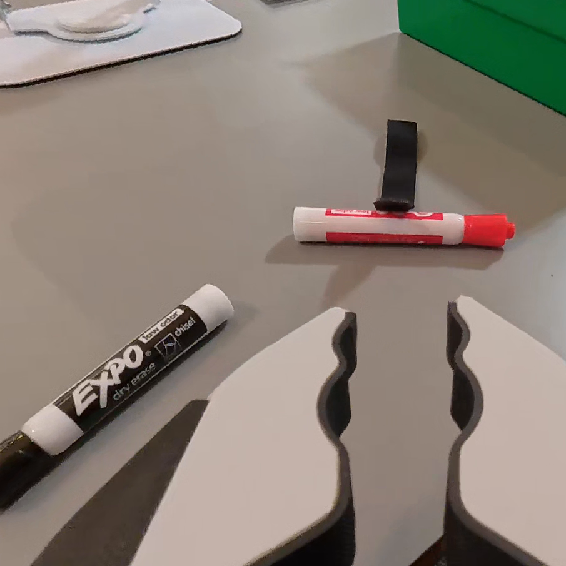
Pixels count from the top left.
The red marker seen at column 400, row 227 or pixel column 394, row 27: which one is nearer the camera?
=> the red marker seen at column 400, row 227
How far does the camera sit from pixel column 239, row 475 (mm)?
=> 79mm
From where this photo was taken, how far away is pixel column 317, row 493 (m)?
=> 0.073m
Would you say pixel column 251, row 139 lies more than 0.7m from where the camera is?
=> no
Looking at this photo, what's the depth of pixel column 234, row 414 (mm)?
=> 93mm
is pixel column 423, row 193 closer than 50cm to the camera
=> yes
